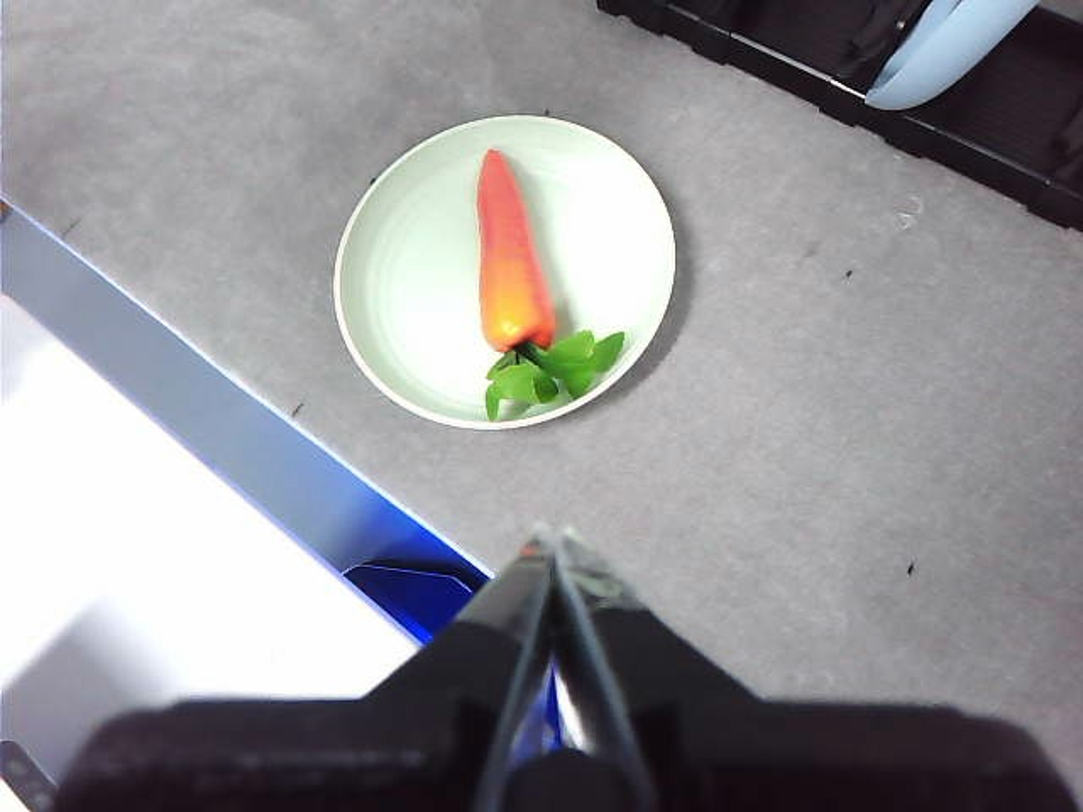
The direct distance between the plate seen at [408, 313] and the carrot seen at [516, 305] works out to 8.4 cm.
